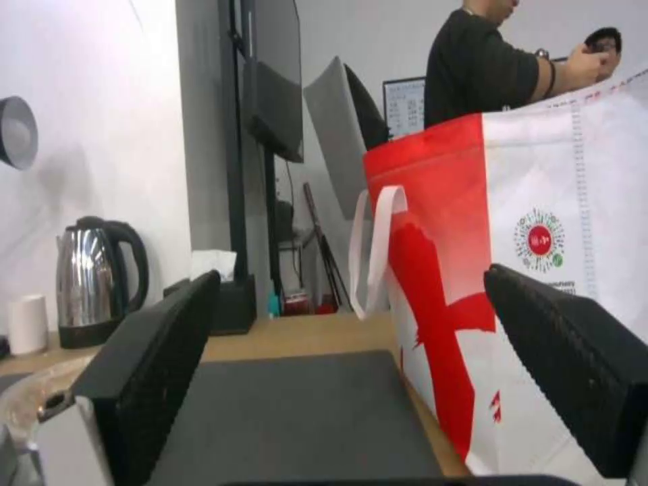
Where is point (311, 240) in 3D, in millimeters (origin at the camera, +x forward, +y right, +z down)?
(2752, -122, -19)

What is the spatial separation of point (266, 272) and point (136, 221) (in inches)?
20.77

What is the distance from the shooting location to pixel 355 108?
1.554 m

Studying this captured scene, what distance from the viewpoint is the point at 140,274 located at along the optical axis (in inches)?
31.06

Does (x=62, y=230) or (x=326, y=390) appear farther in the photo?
(x=62, y=230)

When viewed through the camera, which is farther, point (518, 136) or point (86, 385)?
point (518, 136)

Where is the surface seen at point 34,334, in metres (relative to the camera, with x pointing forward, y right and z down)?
(0.702, -0.626, 0.146)

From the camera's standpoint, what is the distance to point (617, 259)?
26.6 cm

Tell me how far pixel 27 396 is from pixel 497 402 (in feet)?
1.697

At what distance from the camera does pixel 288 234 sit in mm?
1914

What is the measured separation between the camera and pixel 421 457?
0.357m

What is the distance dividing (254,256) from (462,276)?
942 millimetres

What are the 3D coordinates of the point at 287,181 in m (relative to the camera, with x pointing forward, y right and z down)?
(2.599, -0.306, -0.368)

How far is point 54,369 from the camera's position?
0.456 m

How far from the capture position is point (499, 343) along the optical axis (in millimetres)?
276

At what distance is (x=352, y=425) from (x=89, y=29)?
913mm

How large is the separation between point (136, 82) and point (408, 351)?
805mm

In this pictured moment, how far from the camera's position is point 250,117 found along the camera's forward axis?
2.682 feet

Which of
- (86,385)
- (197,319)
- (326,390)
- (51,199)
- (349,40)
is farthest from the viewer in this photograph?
(349,40)

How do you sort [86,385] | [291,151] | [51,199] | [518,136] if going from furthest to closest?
[291,151] → [51,199] → [518,136] → [86,385]

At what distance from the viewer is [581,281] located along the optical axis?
0.269m

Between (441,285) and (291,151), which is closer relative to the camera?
(441,285)

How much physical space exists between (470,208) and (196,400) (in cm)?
44.0
